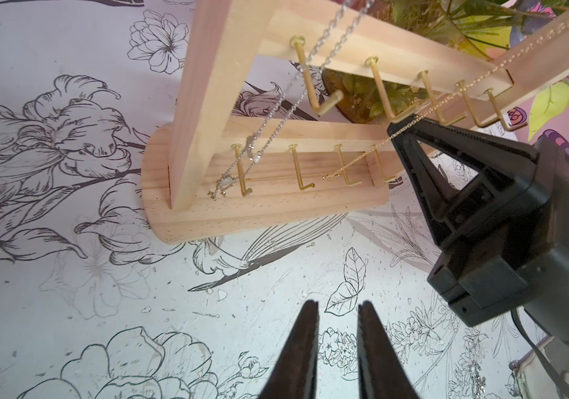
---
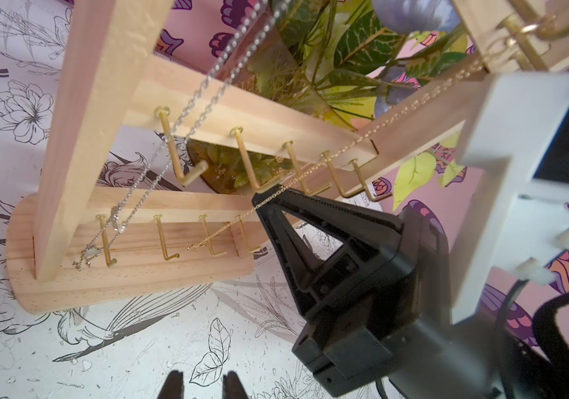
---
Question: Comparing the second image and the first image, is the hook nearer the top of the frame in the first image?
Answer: yes

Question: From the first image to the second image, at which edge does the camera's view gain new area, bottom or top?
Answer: top

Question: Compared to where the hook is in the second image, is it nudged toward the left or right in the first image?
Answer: right

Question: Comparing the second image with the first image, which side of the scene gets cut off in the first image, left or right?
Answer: right

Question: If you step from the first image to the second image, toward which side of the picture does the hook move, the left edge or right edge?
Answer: left edge

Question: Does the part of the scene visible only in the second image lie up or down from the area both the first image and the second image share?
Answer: up

